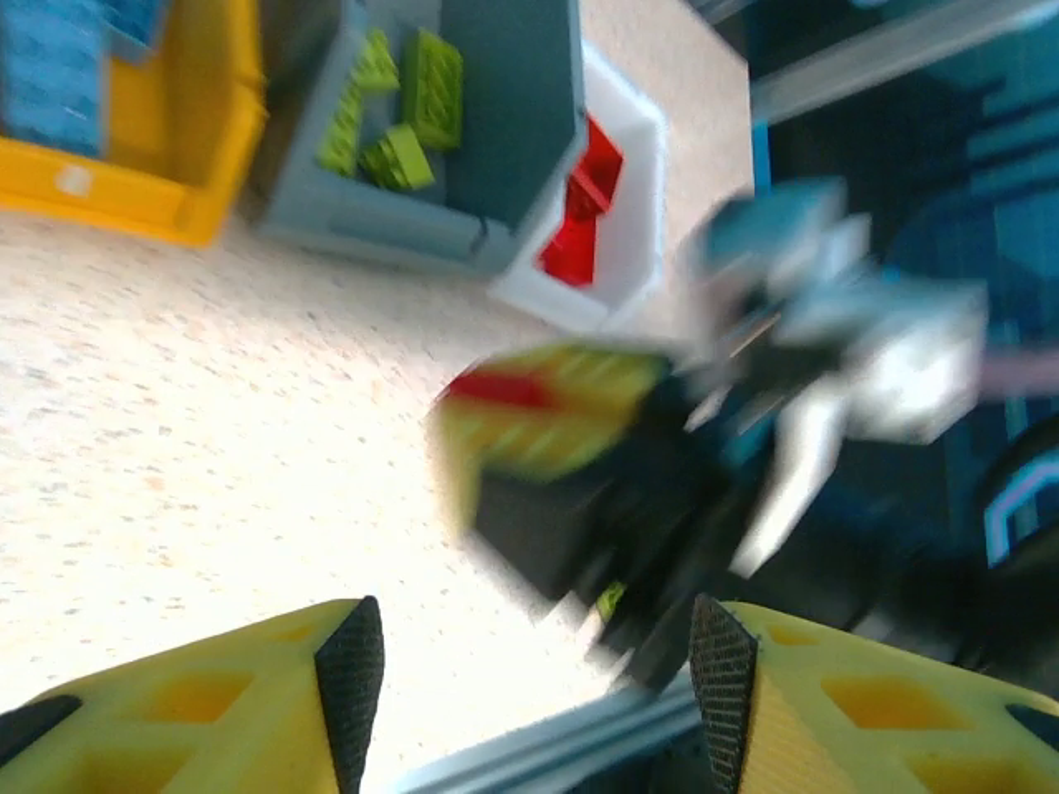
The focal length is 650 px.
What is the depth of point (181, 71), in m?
0.29
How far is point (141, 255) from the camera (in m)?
0.29
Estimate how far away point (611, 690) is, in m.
0.51
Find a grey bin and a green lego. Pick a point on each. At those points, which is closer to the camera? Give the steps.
Grey bin: at (465, 227), depth ~ 36.1 cm
Green lego: at (432, 103), depth ~ 40.1 cm
Depths: 36.1 < 40.1
Answer: grey bin
